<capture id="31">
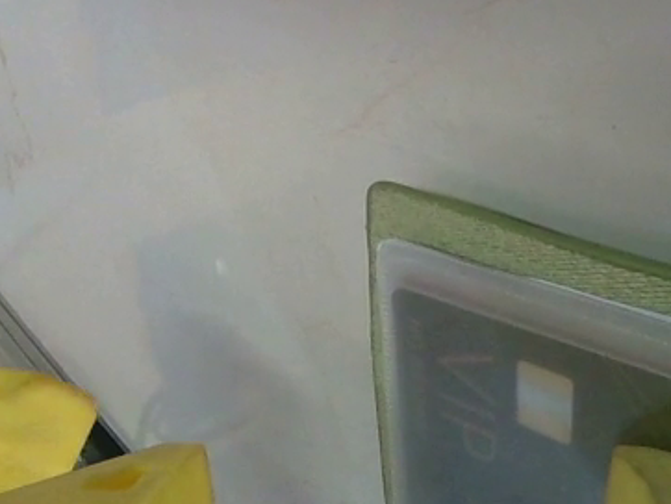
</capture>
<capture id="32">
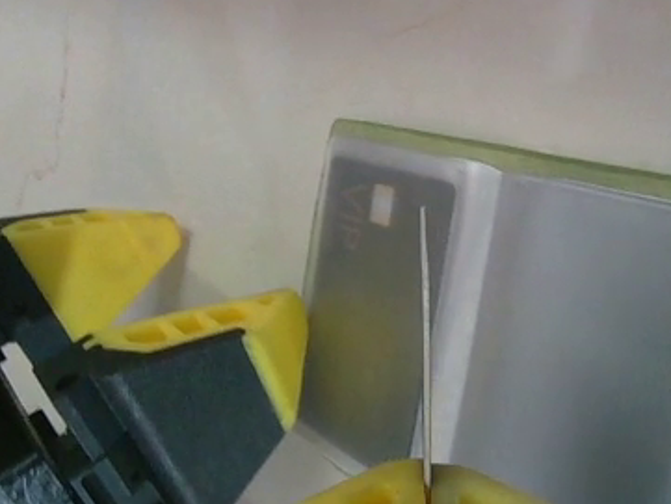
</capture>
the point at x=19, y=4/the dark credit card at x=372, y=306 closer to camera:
the dark credit card at x=372, y=306
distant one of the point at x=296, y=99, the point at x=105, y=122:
the point at x=105, y=122
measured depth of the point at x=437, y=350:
7.9 inches
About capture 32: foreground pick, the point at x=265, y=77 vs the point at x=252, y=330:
the point at x=252, y=330
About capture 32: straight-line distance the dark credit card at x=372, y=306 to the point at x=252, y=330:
1.5 inches
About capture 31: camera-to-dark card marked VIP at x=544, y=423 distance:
4.1 inches
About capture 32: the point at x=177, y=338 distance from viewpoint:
7.7 inches
